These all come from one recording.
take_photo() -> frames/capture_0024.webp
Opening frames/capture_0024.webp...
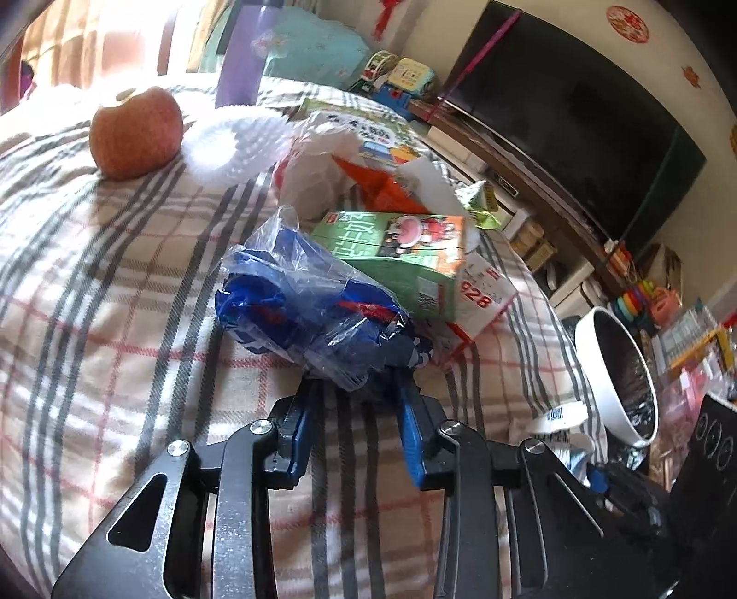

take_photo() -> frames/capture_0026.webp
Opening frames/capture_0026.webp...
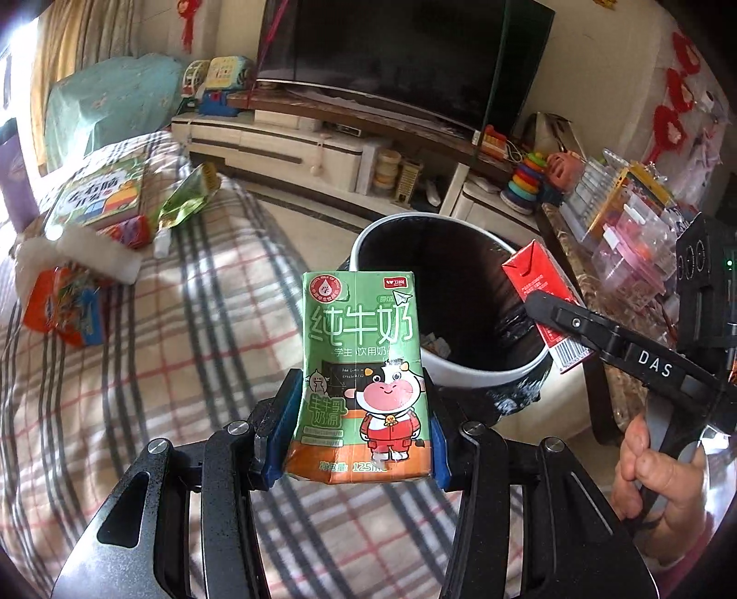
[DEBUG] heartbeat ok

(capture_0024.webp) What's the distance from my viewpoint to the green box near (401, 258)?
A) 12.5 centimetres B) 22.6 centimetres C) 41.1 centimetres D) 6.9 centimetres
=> A)
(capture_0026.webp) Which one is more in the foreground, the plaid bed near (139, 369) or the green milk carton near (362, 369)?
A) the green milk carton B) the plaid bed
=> A)
